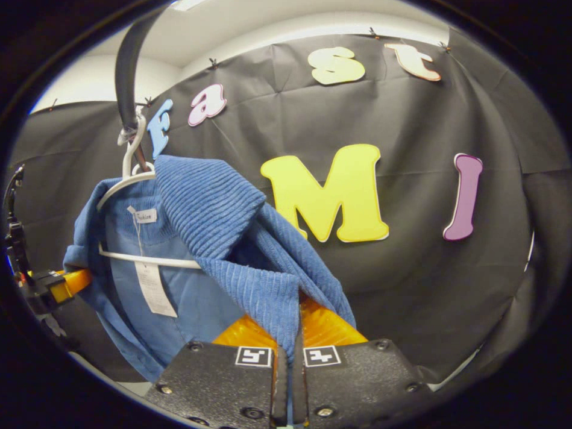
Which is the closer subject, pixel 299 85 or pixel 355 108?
pixel 355 108

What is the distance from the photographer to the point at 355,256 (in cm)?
50.8

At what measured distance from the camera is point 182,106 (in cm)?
70.7

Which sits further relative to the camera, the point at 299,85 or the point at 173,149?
the point at 173,149

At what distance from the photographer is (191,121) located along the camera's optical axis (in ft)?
2.253

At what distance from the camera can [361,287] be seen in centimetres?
50.7

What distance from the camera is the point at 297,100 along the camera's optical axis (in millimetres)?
542

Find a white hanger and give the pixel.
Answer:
(142, 259)

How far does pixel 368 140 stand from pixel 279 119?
292 millimetres

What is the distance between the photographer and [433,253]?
1.420ft

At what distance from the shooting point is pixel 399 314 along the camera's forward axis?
481mm

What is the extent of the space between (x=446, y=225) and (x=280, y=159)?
21.53 inches

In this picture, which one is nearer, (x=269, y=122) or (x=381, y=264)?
(x=381, y=264)

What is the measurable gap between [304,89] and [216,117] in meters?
0.362

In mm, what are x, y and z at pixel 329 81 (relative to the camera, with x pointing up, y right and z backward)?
(519, 146, -499)

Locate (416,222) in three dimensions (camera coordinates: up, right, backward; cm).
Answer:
(-2.1, 35.9, -44.2)

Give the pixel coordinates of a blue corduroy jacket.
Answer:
(214, 250)

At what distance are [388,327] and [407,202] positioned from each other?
49.0 cm

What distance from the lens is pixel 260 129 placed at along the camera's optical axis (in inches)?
23.13
